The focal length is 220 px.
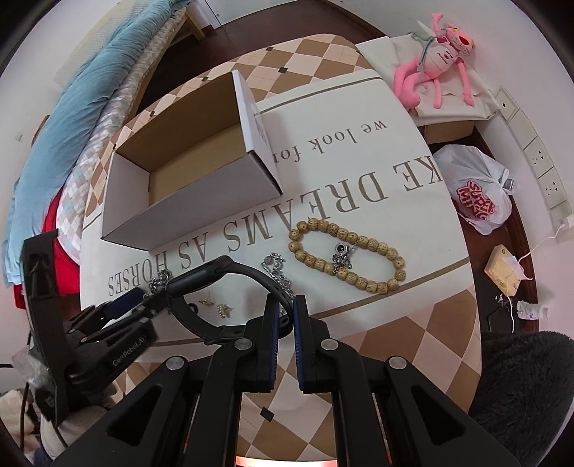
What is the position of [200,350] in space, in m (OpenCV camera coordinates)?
(-0.083, 0.104, 0.190)

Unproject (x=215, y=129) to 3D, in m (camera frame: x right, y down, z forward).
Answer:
(-0.083, -0.137, 0.228)

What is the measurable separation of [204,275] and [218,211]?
93 mm

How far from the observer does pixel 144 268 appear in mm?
230

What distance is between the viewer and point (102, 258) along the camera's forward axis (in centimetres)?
26.5

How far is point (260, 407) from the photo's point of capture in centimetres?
16.3

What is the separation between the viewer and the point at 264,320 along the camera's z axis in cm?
9.3

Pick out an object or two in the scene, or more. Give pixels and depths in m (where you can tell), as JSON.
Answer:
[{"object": "table", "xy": [423, 344], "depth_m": 0.140}, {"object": "beaded bracelet", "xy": [344, 255]}, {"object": "black watch", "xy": [200, 279], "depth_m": 0.114}, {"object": "pink plush toy", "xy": [435, 60]}]

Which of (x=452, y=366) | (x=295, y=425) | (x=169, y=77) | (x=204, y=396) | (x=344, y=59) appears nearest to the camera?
(x=204, y=396)

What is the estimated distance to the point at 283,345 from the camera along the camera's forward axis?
0.561 ft

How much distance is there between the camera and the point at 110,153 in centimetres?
33.0

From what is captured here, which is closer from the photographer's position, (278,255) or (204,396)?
(204,396)

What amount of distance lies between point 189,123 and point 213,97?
1.68 inches

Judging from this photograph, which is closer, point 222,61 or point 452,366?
point 452,366

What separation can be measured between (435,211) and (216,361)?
0.625 ft

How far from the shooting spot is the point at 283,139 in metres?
0.21

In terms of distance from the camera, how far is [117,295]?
9.40 inches
